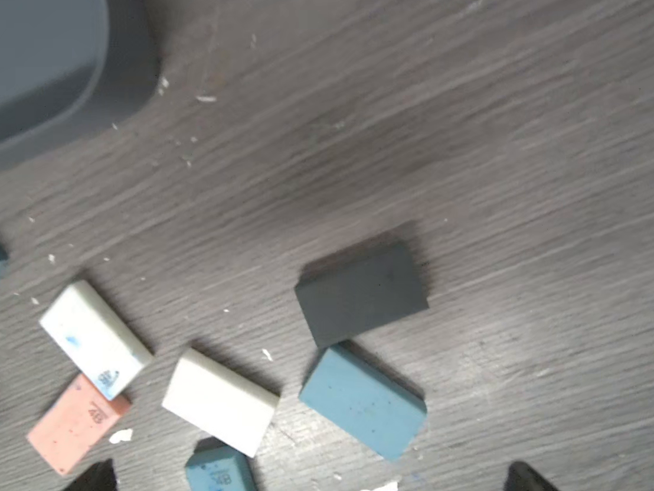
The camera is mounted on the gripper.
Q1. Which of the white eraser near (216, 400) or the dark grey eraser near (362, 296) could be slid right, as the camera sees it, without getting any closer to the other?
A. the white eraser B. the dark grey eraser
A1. B

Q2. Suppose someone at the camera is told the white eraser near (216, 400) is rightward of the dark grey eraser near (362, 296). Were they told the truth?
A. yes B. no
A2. B

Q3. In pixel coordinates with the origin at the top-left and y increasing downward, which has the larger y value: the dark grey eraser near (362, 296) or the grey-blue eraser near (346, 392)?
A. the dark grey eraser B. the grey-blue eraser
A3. B

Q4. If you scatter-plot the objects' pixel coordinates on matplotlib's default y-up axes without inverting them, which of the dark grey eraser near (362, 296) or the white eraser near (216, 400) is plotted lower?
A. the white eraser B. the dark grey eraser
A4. B

